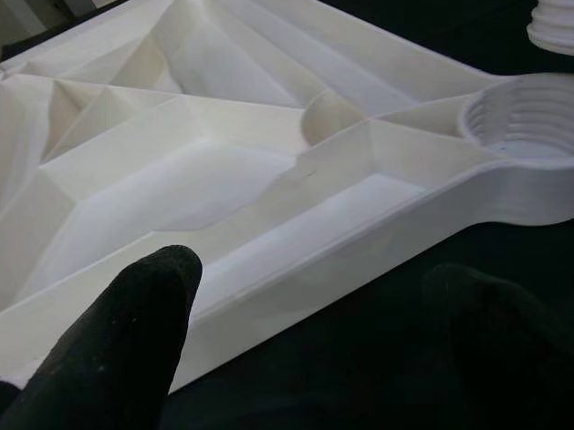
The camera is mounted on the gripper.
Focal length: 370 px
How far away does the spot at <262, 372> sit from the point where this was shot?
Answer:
It's roughly 14.5 centimeters from the lens.
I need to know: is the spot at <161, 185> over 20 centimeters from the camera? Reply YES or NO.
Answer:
YES.
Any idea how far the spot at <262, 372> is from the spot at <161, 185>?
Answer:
My estimate is 15.3 centimeters.
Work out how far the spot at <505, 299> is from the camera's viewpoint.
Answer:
7.0 centimeters.
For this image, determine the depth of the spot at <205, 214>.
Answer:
Somewhere near 22.1 centimeters.
